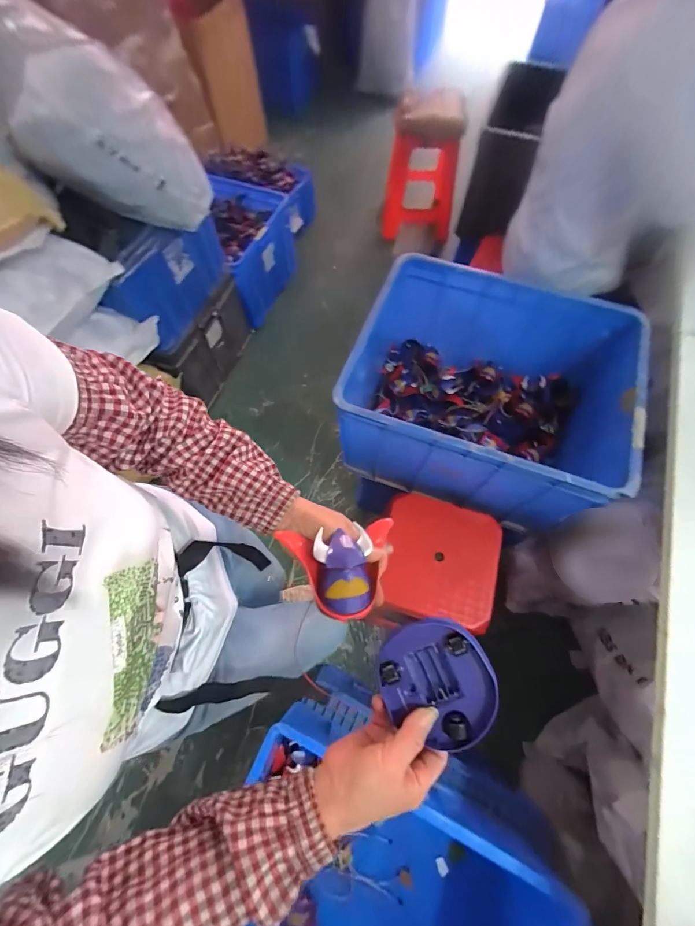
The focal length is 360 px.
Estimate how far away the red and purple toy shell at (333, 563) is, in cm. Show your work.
Opposite edges: (273, 536), (388, 536)
True span ≈ 12.1 cm
Apparent span = 388 − 273 = 115 px
Depth = focal length × true span ÷ apparent span = 360 × 12.1 ÷ 115 = 37.9 cm
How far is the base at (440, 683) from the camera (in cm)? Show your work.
Opposite edges: (440, 618), (440, 751)
True span ≈ 12.9 cm
Apparent span = 751 − 618 = 133 px
Depth = focal length × true span ÷ apparent span = 360 × 12.9 ÷ 133 = 34.9 cm
